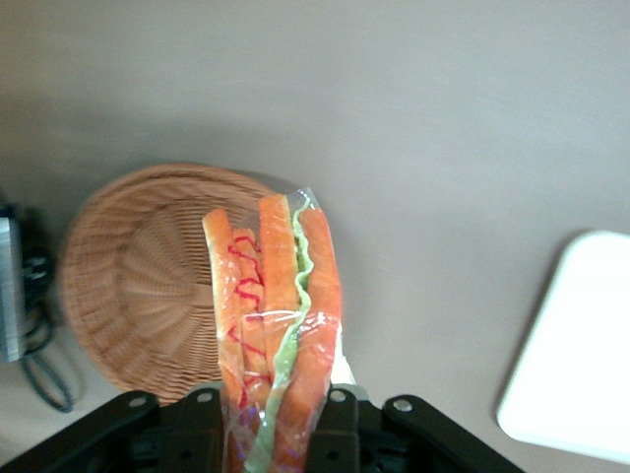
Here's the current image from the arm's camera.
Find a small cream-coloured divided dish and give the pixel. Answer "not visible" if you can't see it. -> not visible
